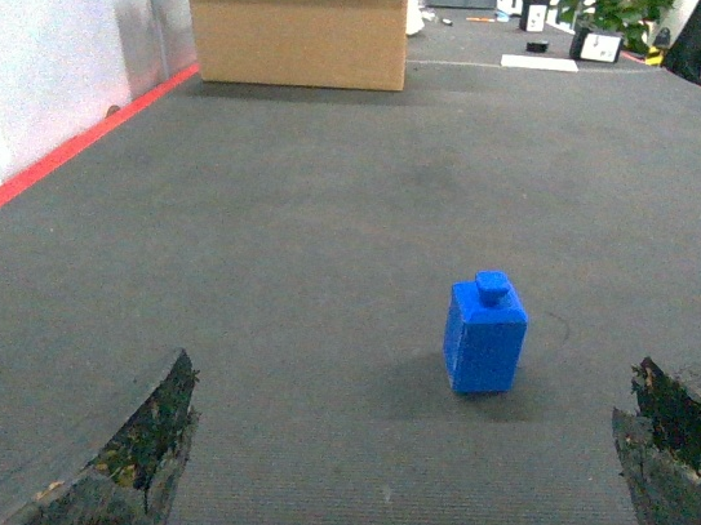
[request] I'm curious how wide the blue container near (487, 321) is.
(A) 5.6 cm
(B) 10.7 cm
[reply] (A)
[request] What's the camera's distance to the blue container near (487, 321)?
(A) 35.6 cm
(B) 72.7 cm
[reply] (A)
